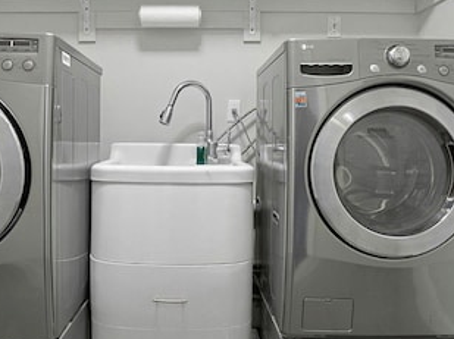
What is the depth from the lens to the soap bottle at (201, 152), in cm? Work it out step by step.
Opposite edges: (202, 135), (201, 165)
Real size across the line of sight ≈ 14.0 cm
Apparent size = √((202 - 201)² + (165 - 135)²) = 30 px
Focal length ≈ 420 px
Distance from the camera = focal length × real size / apparent size = 420 × 14.0 / 30 = 196.0 cm
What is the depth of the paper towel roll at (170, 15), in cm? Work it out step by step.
Opposite edges: (138, 17), (201, 17)
Real size across the line of sight ≈ 29.9 cm
Apparent size = 201 - 138 = 63 px
Distance from the camera = focal length × real size / apparent size = 420 × 29.9 / 63 = 199.3 cm
